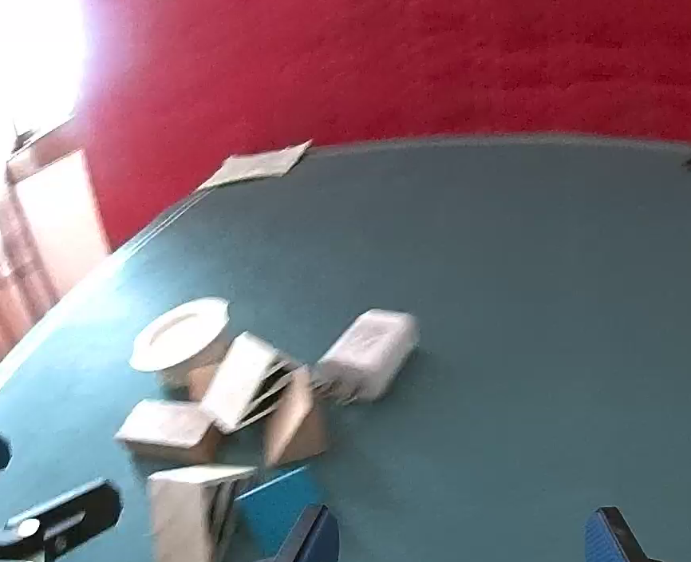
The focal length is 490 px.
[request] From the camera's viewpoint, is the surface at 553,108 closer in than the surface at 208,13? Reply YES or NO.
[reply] YES.
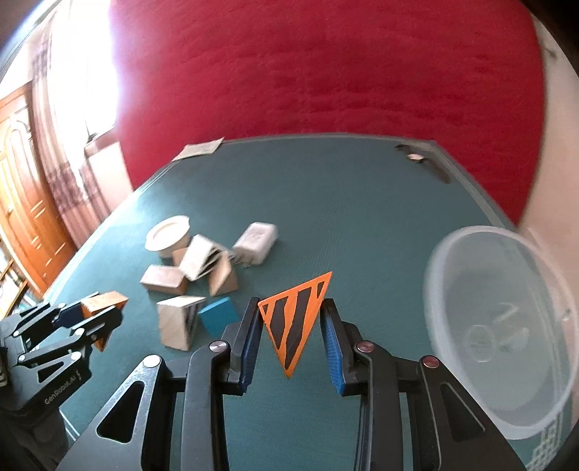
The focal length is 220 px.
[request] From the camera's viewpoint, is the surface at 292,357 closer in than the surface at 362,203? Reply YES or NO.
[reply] YES.
